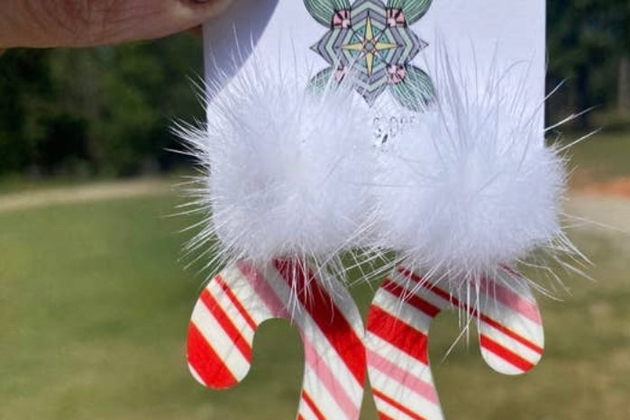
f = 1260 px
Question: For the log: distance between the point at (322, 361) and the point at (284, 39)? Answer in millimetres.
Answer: 51

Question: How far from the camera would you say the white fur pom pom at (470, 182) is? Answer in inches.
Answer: 7.2

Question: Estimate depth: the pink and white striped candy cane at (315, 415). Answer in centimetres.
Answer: 20.3

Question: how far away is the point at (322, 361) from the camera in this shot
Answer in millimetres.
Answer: 201

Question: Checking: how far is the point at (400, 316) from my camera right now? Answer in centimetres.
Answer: 19.9

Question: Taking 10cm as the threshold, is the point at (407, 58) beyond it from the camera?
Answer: Yes.

